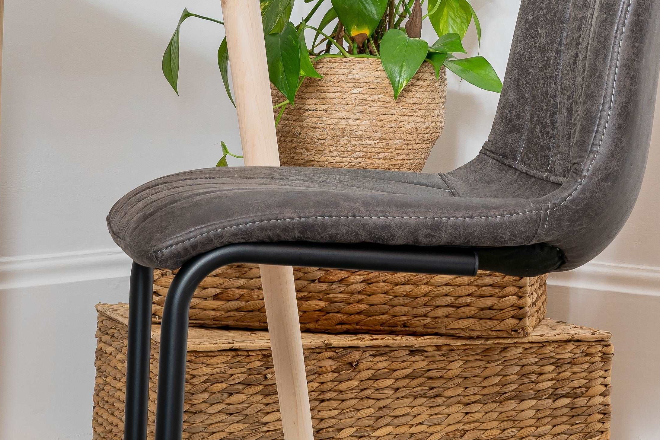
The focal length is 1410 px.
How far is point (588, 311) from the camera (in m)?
2.215
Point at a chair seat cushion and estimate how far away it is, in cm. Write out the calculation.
Pixel: (317, 212)
Endpoints: (108, 218), (542, 205)
Size in pixels = √((542 − 108)² + (218 − 205)²) = 434 px
Physical size ≈ 40.3 cm
Depth = focal length × physical size / size in pixels = 1410 × 40.3 / 434 = 130.9 cm
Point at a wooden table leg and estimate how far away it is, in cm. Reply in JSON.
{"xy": [273, 275], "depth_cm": 164.7}
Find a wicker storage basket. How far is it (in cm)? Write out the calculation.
Pixel: (381, 419)
Endpoints: (97, 419), (607, 419)
Size in pixels = 607 − 97 = 510 px
Physical size ≈ 68.0 cm
Depth = focal length × physical size / size in pixels = 1410 × 68.0 / 510 = 188.0 cm
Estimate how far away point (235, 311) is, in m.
1.871
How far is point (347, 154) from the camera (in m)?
2.005
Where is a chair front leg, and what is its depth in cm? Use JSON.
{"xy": [135, 414], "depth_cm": 146.2}
